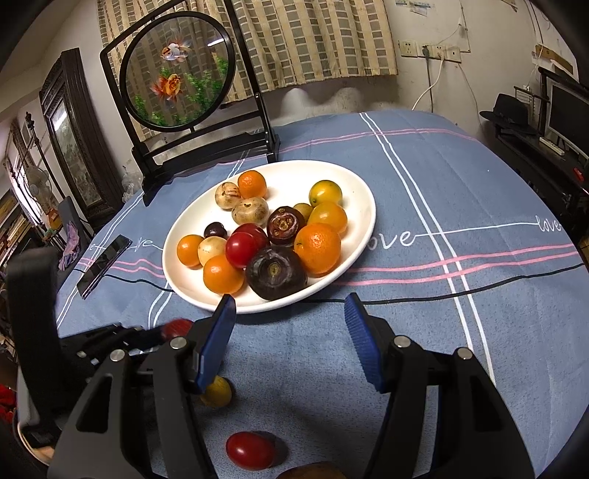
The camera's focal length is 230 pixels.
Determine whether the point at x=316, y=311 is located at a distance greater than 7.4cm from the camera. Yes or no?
Yes
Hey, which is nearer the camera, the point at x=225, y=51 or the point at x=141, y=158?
The point at x=225, y=51
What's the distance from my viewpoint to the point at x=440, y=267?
17cm
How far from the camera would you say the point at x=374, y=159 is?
33cm
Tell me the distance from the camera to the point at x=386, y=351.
7cm
